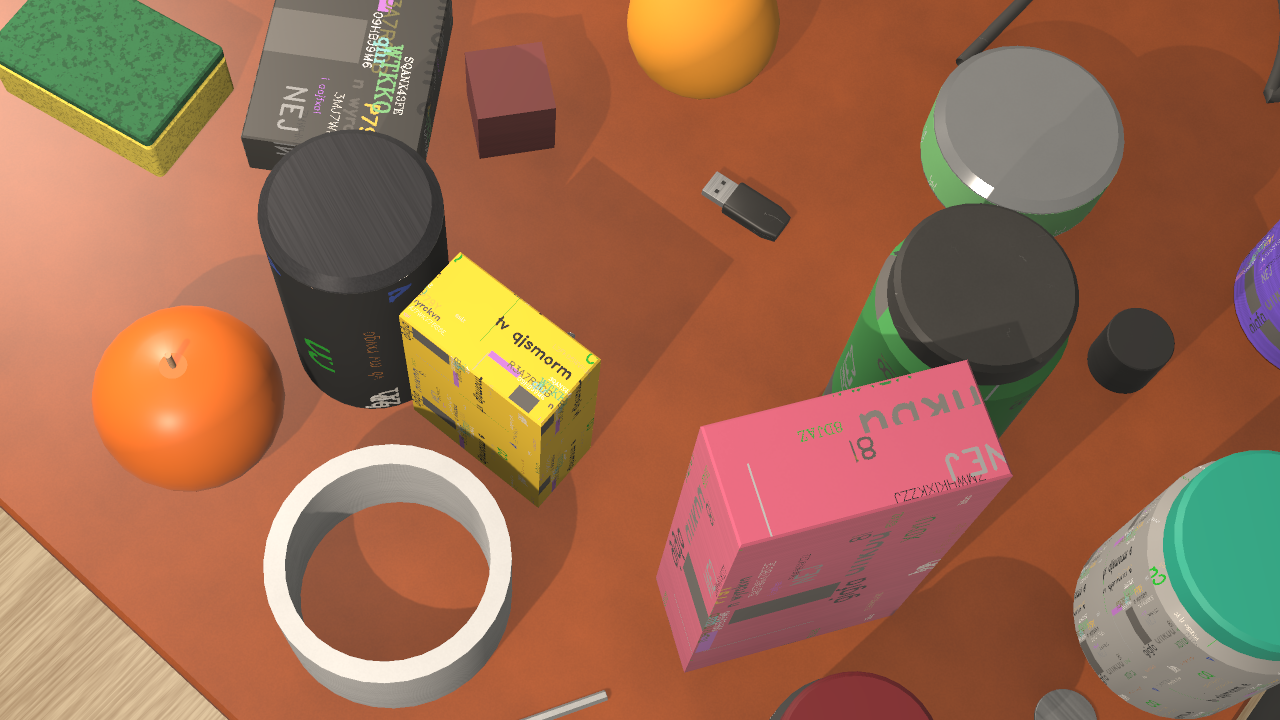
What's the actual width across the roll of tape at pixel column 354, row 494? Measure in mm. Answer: 91mm
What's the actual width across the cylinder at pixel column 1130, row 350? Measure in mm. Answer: 38mm
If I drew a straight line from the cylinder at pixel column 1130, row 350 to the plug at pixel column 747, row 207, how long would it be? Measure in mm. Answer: 174mm
